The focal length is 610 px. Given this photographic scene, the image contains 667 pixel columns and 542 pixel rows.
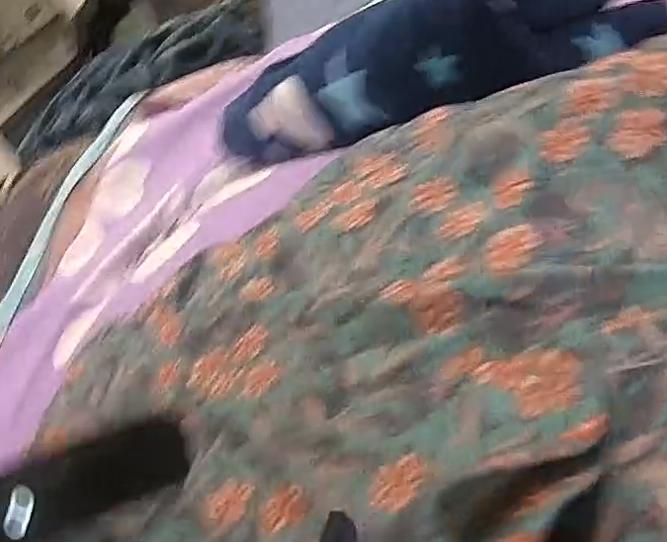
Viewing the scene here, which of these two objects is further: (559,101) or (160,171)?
(160,171)

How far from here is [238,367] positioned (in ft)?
0.854

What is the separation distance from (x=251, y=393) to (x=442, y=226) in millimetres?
102

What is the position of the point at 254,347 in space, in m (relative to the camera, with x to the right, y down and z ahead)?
(-0.035, 0.033, 0.263)

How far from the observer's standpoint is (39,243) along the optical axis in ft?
2.480

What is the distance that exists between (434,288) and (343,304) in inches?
1.67

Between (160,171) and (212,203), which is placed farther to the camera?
(160,171)

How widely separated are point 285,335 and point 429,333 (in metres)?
0.072

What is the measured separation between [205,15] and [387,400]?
1.105 metres

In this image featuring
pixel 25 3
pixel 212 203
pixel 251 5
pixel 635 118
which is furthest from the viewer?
pixel 25 3

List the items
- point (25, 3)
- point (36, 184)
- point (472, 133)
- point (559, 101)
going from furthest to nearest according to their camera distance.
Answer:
point (25, 3)
point (36, 184)
point (472, 133)
point (559, 101)

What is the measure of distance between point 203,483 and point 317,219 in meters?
0.144

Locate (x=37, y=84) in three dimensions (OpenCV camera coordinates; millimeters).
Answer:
(-1780, -1154, 3203)

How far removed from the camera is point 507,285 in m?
0.204

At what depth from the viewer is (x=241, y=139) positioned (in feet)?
1.841

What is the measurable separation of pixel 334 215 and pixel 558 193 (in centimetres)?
11.9

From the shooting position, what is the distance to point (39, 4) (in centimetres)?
345.2

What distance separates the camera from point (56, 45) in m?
3.518

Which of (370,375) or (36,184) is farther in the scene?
(36,184)

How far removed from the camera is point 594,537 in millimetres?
118

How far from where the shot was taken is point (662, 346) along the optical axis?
150 mm

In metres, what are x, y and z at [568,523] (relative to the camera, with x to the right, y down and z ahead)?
(0.053, 0.057, 0.123)

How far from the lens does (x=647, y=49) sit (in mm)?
207
